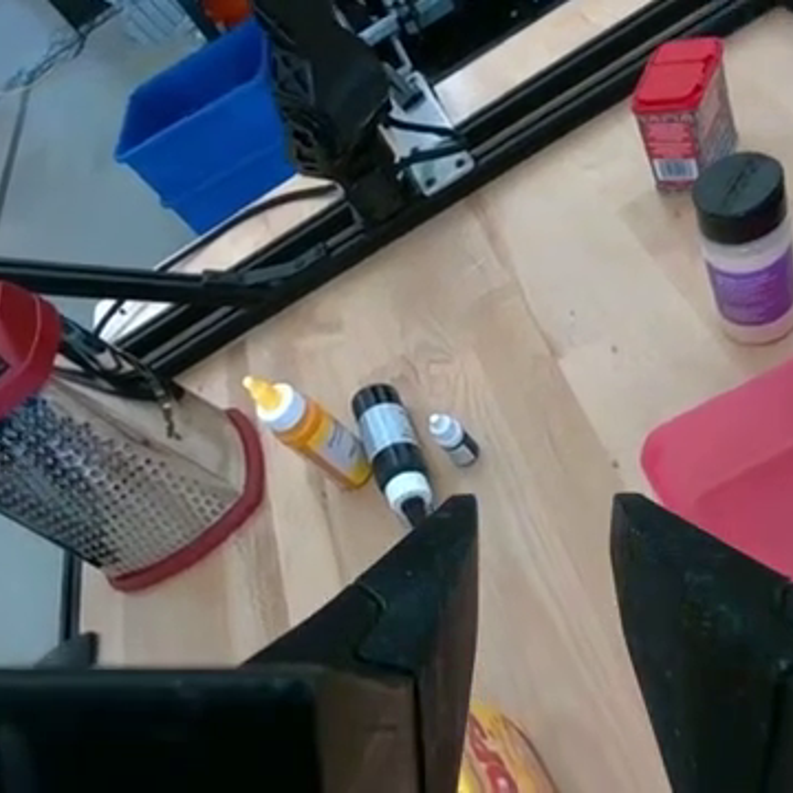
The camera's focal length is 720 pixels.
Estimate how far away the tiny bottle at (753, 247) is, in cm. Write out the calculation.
Real size ~ 4.5 cm
Endpoints: (703, 254), (792, 242)
Size in the image = sqrt((792 - 703)**2 + (254 - 242)**2) = 90 px
Depth = focal length * real size / size in the image = 720 * 4.5 / 90 = 36.0 cm
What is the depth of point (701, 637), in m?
0.073
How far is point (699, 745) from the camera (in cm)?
7.4
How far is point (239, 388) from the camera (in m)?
0.613
